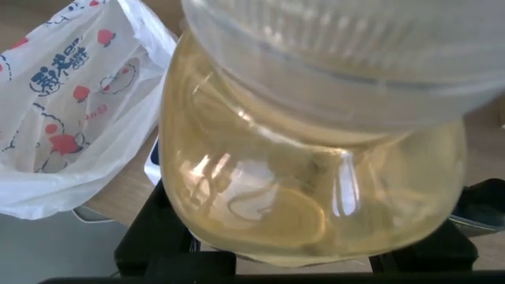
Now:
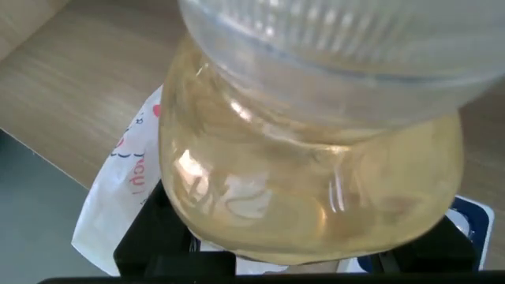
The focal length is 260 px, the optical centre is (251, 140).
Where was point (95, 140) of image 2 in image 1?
out of view
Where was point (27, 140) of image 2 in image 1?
out of view
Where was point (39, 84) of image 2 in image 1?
out of view
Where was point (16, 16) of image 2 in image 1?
out of view
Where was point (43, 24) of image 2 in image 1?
out of view
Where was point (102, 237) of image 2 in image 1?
out of view
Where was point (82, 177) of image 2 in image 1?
out of view
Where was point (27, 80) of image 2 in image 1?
out of view
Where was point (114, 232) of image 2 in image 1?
out of view
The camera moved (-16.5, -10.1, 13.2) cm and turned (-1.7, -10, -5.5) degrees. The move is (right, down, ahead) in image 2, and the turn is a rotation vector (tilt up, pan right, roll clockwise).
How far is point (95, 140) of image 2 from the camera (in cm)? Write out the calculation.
In image 1: out of view, so can't triangulate
Depth by eye: about 39.4 cm
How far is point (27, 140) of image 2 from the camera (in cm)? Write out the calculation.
In image 1: out of view, so can't triangulate
Depth by eye: about 41.3 cm
